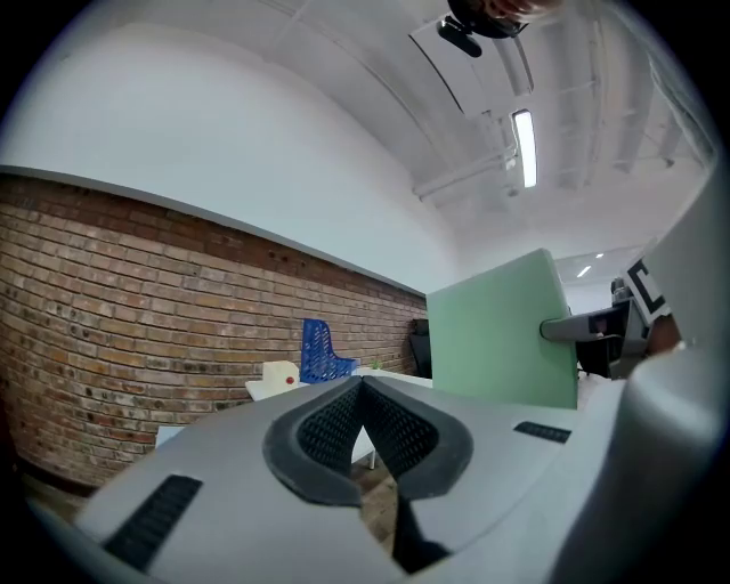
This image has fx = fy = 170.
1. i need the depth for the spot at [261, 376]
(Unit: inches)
about 28.1 inches
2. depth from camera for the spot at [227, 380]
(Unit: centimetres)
about 60.1 centimetres
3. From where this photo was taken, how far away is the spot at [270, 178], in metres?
about 0.708 metres
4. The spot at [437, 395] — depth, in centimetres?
about 8.0 centimetres
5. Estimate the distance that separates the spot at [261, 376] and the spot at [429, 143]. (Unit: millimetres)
about 2703 millimetres
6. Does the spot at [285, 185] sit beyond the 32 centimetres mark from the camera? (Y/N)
Y
